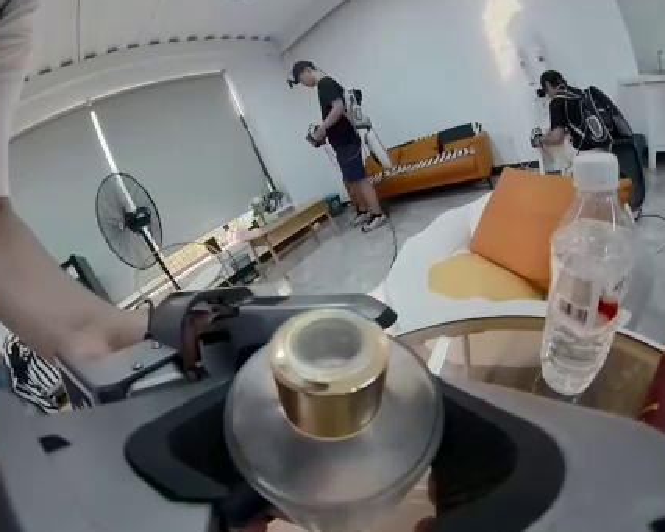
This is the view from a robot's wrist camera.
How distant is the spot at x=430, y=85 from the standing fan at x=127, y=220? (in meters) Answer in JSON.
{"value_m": 3.54}
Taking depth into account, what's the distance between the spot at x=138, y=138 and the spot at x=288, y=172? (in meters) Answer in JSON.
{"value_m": 2.03}
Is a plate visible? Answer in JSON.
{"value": false}
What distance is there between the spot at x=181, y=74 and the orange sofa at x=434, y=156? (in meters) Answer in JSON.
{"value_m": 3.46}
